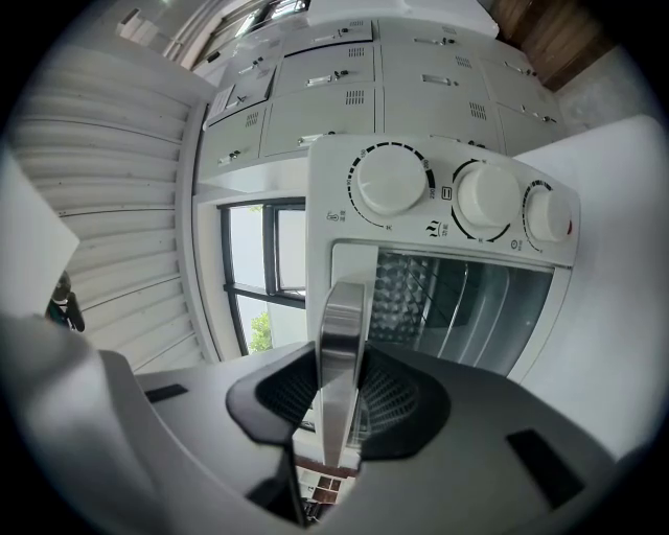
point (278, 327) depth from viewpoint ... 1.7 m
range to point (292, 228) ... 1.5 m
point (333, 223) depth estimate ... 0.1 m
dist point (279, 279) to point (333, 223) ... 1.6 m
